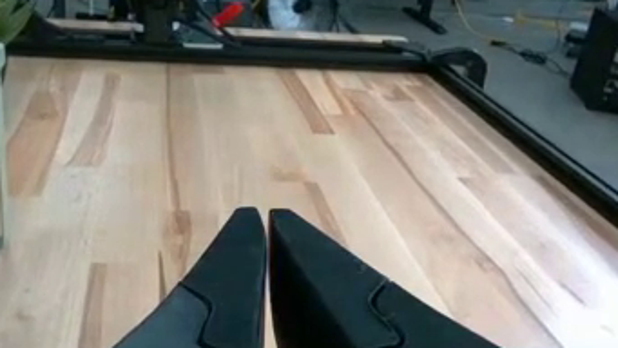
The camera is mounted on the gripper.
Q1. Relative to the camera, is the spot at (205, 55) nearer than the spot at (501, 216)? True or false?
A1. false

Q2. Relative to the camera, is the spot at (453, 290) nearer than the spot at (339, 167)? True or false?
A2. true

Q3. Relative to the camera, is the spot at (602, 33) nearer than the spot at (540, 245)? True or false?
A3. false

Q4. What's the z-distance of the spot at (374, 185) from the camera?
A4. 51.7 centimeters

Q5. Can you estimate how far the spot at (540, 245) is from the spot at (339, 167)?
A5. 16.8 centimeters

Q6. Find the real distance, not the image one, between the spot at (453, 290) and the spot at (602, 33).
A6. 340.8 centimeters

